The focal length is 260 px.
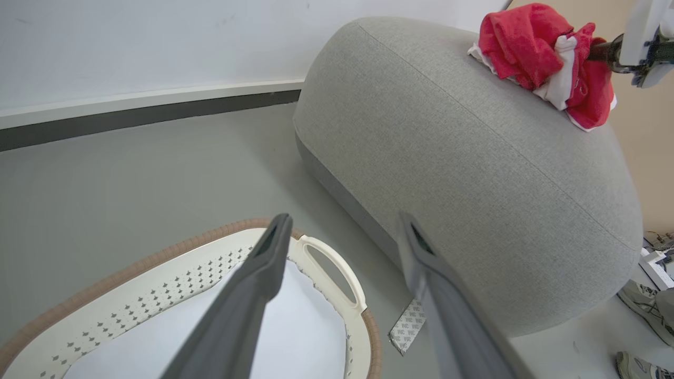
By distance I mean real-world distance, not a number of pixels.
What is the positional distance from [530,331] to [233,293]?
1.494 feet

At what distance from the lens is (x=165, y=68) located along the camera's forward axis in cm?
46.2

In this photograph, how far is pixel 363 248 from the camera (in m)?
0.537

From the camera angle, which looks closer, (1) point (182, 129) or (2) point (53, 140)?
(2) point (53, 140)

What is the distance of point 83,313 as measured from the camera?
0.674 ft

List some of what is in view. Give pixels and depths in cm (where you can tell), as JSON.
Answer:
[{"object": "seat", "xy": [447, 158], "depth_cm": 33.7}, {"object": "power strip", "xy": [655, 265]}, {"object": "red clothing", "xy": [532, 42], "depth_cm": 31.5}]

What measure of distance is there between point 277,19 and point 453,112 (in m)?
0.446

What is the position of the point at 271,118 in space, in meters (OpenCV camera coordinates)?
(-0.176, -0.222, 0.679)

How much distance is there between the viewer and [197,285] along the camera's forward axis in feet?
1.034

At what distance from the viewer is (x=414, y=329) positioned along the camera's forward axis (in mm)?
472

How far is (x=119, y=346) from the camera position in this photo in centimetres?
25.7

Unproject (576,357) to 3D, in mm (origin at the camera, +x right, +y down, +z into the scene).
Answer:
(568, 371, 578)

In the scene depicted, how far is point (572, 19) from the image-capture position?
1107mm

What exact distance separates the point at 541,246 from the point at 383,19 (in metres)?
0.399

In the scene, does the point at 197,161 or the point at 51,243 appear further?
the point at 197,161

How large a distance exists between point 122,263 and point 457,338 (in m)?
0.441

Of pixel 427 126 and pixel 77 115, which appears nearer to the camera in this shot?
pixel 427 126

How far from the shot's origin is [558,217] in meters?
0.293
